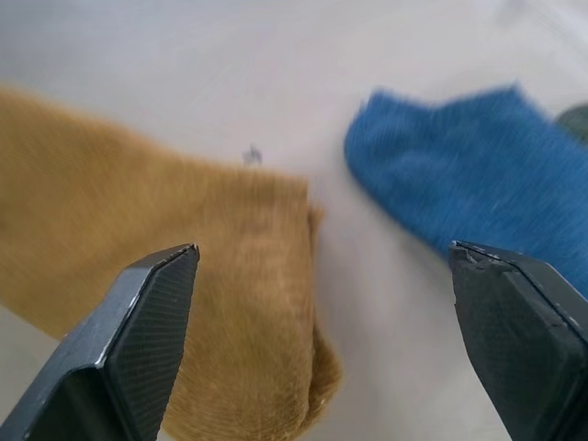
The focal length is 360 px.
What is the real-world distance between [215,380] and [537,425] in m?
0.078

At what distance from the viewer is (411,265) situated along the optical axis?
14.4cm

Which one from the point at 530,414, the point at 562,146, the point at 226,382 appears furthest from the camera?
the point at 562,146

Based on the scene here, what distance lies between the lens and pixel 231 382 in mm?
103

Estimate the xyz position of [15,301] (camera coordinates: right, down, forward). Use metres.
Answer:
(-0.090, 0.027, 0.118)

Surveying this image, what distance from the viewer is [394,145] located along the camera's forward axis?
16.2 centimetres

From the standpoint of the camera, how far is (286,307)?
0.355 ft

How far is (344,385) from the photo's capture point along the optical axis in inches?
4.56

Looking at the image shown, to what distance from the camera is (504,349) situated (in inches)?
2.84

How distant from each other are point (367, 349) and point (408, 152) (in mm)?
86

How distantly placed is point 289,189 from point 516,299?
0.262 ft

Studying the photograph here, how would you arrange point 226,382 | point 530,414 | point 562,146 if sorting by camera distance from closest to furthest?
1. point 530,414
2. point 226,382
3. point 562,146

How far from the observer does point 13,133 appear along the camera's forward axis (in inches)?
5.13

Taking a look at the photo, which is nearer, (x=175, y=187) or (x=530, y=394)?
(x=530, y=394)

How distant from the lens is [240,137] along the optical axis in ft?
0.549

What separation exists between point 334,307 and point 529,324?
74 mm

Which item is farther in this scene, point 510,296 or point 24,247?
point 24,247

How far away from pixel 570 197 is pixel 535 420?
0.107 meters

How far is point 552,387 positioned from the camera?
0.195ft

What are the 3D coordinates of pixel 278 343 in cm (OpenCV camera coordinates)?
(-0.3, 3.5, 10.3)

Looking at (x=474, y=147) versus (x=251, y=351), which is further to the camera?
(x=474, y=147)

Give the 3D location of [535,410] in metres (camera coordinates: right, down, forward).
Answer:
(0.044, 0.034, 0.064)

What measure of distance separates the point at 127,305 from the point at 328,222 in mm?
98
